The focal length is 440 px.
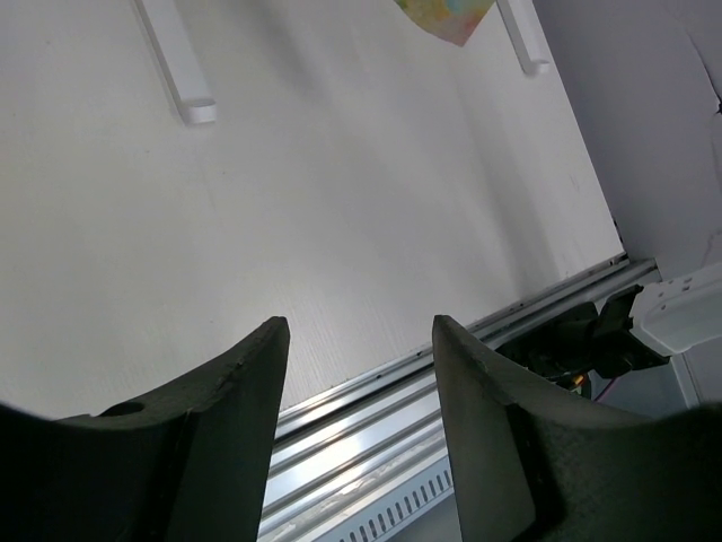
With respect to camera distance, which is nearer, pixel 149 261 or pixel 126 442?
pixel 126 442

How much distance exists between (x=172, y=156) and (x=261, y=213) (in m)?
0.096

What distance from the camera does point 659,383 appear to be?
2.312 feet

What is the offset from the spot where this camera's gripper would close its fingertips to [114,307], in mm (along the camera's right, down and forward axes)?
(-206, 10, 214)

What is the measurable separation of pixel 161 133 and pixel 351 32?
0.272 m

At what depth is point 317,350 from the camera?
0.442 metres

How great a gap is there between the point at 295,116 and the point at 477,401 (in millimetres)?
443

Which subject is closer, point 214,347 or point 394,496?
point 214,347

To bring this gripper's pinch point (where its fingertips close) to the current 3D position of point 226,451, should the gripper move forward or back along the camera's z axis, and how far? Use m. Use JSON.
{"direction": "back", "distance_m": 0.065}

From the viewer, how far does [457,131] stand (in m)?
0.591

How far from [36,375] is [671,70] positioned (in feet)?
2.880

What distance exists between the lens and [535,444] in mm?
63

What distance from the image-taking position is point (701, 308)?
16.71 inches

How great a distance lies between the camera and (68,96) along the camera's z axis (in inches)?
14.85

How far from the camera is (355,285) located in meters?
0.476

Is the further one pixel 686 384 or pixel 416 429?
pixel 686 384

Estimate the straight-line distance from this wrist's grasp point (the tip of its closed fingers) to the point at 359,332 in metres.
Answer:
0.321

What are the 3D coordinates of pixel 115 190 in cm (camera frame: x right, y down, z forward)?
(-21.7, -7.3, 38.0)

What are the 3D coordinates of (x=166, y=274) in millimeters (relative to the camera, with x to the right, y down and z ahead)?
(-175, 0, 388)

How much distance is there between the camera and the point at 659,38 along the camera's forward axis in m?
0.664

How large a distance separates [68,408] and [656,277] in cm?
84.7

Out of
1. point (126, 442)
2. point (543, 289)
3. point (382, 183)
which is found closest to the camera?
point (126, 442)

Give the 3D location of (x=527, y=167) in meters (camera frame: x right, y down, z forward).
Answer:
(0.240, -0.158, 0.648)

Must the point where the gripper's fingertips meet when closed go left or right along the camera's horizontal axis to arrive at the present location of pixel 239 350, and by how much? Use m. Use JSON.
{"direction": "left", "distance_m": 0.030}

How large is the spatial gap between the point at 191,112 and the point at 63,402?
0.269 metres

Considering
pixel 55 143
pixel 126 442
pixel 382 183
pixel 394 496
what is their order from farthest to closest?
pixel 382 183, pixel 394 496, pixel 55 143, pixel 126 442

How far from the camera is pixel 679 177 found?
2.272 feet
